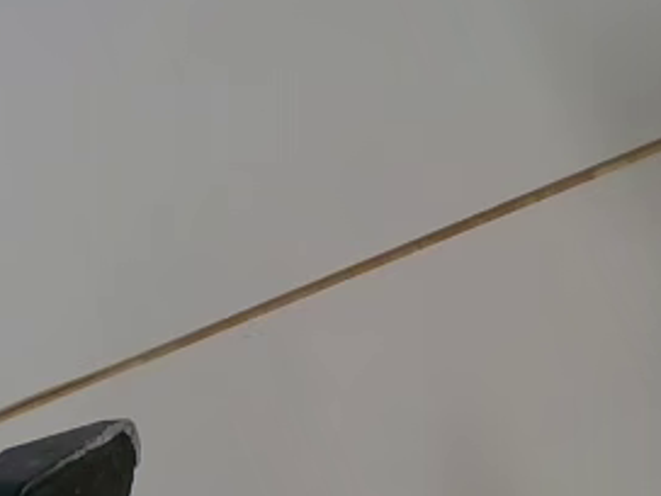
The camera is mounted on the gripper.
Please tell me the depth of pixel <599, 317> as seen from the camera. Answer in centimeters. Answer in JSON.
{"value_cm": 21.6}
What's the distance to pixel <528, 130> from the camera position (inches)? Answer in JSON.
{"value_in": 10.6}
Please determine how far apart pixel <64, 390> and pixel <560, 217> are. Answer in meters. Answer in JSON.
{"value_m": 0.150}
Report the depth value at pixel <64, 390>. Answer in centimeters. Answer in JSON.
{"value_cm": 28.1}
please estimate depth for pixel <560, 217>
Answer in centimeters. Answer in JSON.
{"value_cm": 24.1}
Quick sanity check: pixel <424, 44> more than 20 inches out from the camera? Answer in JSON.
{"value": false}
